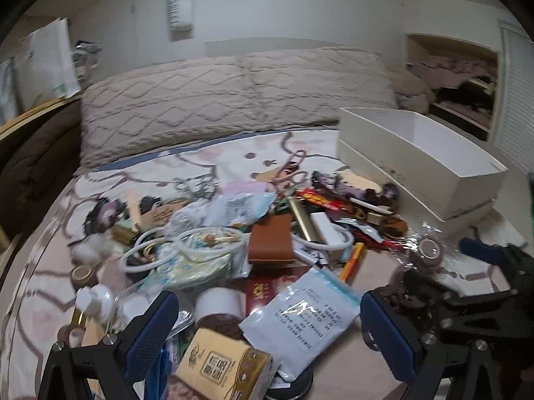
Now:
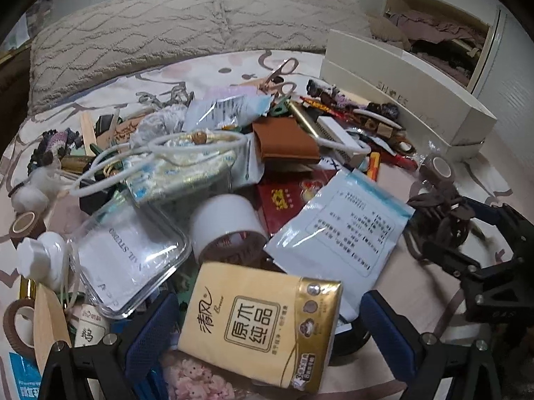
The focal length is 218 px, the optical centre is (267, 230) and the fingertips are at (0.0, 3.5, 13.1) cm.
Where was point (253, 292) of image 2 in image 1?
[220, 350]
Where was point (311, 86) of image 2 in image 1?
[315, 177]
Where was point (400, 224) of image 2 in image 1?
[352, 314]
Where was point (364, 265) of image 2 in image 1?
[306, 345]
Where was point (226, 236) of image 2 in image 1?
[214, 315]
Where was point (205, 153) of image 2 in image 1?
[211, 255]
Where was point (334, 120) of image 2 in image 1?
[326, 215]
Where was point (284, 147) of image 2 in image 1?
[265, 253]
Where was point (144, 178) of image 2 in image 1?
[168, 270]
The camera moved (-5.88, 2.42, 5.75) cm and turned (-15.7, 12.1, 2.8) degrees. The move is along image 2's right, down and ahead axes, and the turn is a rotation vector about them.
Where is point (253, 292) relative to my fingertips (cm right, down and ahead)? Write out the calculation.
In image 1: (220, 350)
Lens distortion: too large to triangulate
Estimated depth ≈ 10.1 cm
Right of the camera = (x - centre x) * depth / focal length = (253 - 267) * 10.1 / 218 = -0.6 cm
Down from the camera = (y - centre y) * depth / focal length = (292 - 230) * 10.1 / 218 = 2.9 cm
Offset = (right, down, depth) - fingertips = (-0.6, 2.9, 10.1) - (0.0, 3.5, 13.1) = (-0.6, -0.6, -3.0) cm
Between the fingers? maybe
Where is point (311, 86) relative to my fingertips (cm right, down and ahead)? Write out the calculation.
In image 1: (315, 177)
Lens distortion: too large to triangulate
Estimated depth ≈ 24.0 cm
Right of the camera ≈ 5.9 cm
Down from the camera ≈ -19.3 cm
Offset = (right, down, depth) - fingertips = (5.9, -19.3, 24.0) - (0.0, 3.5, 13.1) = (5.9, -22.8, 10.9) cm
Between the fingers? no
